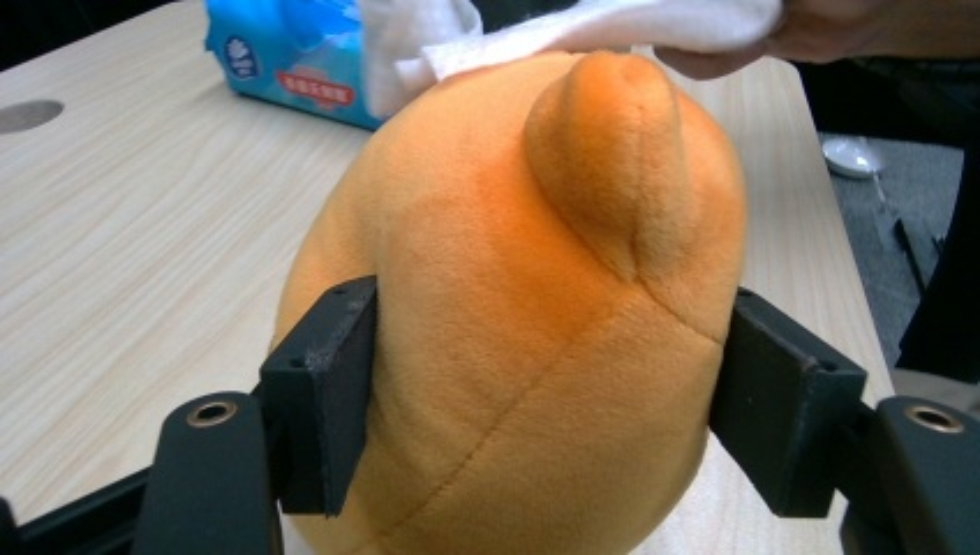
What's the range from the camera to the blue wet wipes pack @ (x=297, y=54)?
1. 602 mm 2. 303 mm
2
